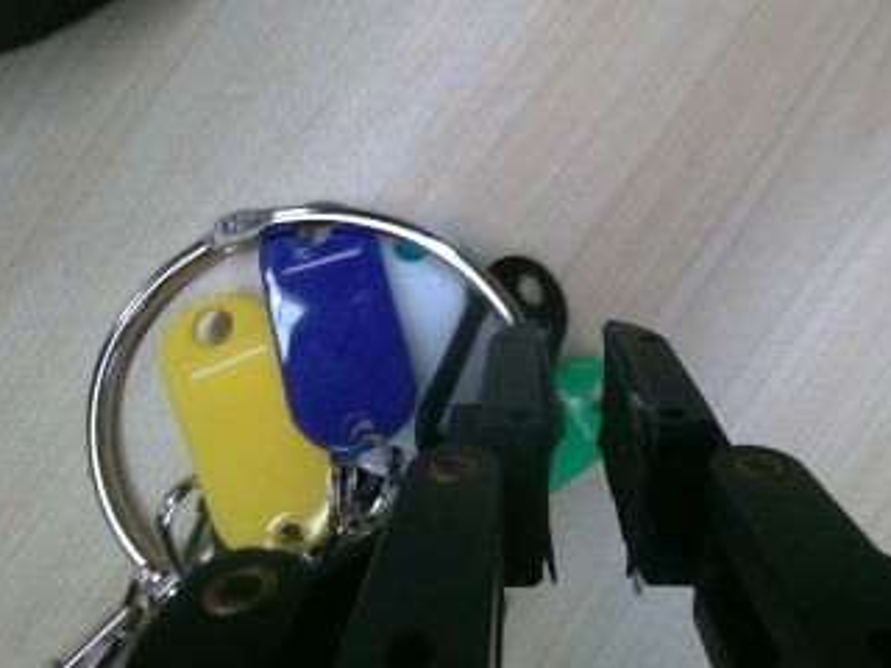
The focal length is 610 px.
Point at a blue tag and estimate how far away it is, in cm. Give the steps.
Pixel: (349, 379)
Edges: (321, 243), (363, 450)
Size in the image = √((363 - 321)² + (450 - 243)²) = 211 px
Physical size ≈ 3.8 cm
Distance = focal length × physical size / size in the image = 610 × 3.8 / 211 = 11.0 cm
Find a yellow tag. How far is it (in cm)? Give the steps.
Pixel: (263, 468)
Edges: (190, 450), (288, 411)
Size in the image = √((288 - 190)² + (450 - 411)²) = 105 px
Physical size ≈ 1.8 cm
Distance = focal length × physical size / size in the image = 610 × 1.8 / 105 = 10.5 cm
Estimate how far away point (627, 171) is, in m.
0.126
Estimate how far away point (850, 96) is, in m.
0.131
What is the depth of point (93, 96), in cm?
11.0
